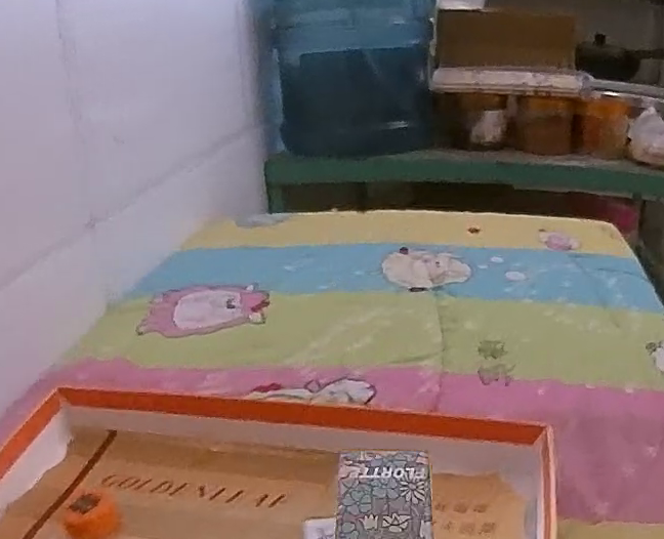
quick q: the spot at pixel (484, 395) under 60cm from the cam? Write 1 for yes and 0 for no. 1
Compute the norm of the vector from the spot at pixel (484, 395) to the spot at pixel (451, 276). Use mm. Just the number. 196
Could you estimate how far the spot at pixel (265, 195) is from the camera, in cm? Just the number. 104.8
